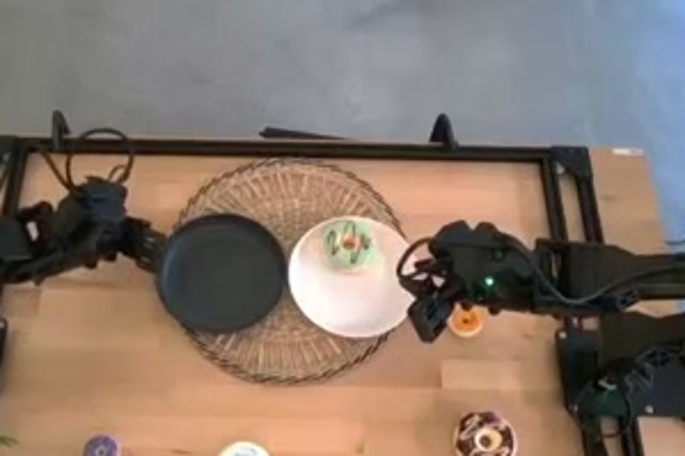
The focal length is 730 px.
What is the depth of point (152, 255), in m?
0.972
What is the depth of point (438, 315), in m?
0.892
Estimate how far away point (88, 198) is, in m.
0.874
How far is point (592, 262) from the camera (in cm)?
78.5
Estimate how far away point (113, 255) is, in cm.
100.0
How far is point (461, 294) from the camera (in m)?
0.901
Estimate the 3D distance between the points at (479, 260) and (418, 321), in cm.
12.6
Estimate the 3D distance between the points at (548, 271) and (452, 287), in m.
0.136
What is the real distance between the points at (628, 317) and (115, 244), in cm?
66.8
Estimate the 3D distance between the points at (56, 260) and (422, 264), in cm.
48.0
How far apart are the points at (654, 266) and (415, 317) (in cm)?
26.2
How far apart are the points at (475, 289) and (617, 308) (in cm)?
15.9
